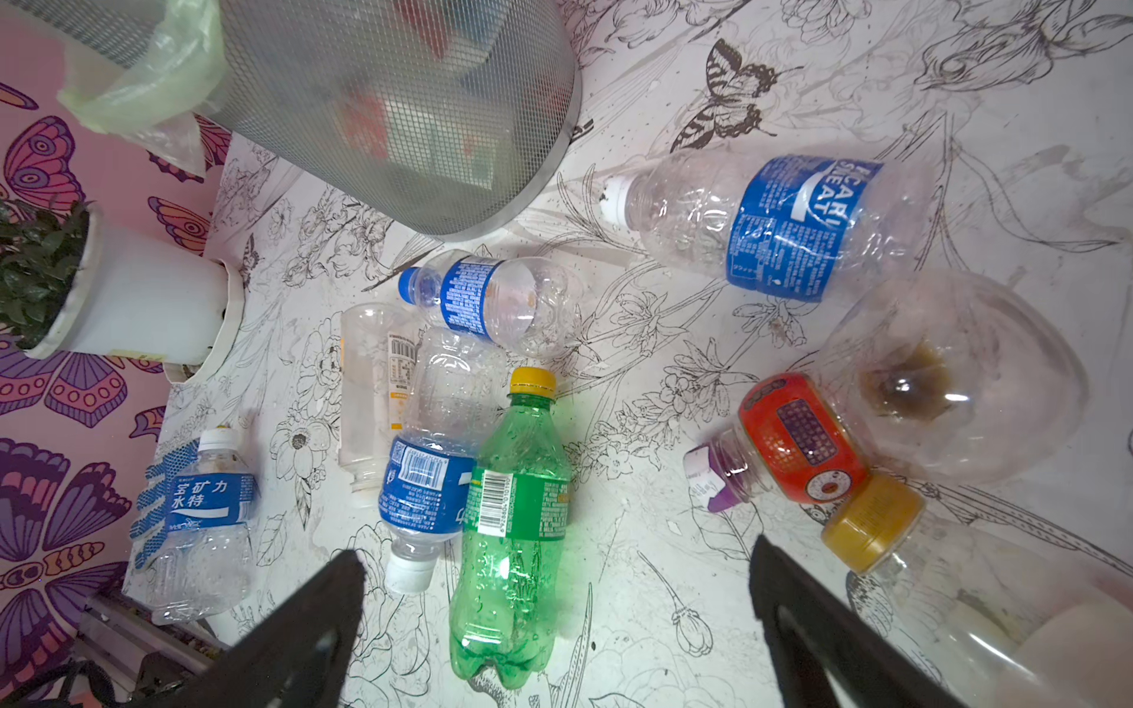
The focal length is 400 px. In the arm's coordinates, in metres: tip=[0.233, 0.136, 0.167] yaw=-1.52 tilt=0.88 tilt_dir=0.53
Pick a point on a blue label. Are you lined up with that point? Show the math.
Blue label: pixel (430, 473)
Where the gripper would land if it went straight down: (692, 519)
Offset right in the picture ≈ -0.145 m
Offset up in the picture ≈ 0.021 m
Picture right, in the arm's axes = (cos(yaw), sin(yaw)) = (cos(-1.52), sin(-1.52)) = (0.051, -0.999)
Picture up, in the arm's axes = (-sin(yaw), cos(yaw)) = (0.999, 0.051)
Move = offset right × picture right + offset up × picture up = -0.145 × (0.051, -0.999) + 0.021 × (0.999, 0.051) = (0.014, 0.146) m
New position = tip + move = (0.233, 0.136) + (0.014, 0.146) = (0.247, 0.282) m
Distance to move = √(0.014² + 0.146²) = 0.147 m
Lined up (within 0.02 m)? 0.147 ≥ 0.02, so no
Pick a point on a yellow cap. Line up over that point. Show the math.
Yellow cap: pixel (534, 382)
Where the gripper would land if it went straight down: (692, 519)
Offset right in the picture ≈ -0.083 m
Offset up in the picture ≈ 0.074 m
Picture right, in the arm's axes = (cos(yaw), sin(yaw)) = (cos(-1.52), sin(-1.52)) = (0.051, -0.999)
Picture up, in the arm's axes = (-sin(yaw), cos(yaw)) = (0.999, 0.051)
Move = offset right × picture right + offset up × picture up = -0.083 × (0.051, -0.999) + 0.074 × (0.999, 0.051) = (0.070, 0.087) m
New position = tip + move = (0.233, 0.136) + (0.070, 0.087) = (0.303, 0.223) m
Distance to move = √(0.070² + 0.087²) = 0.112 m
Lined up before the move (within 0.02 m)? 0.112 ≥ 0.02, so no
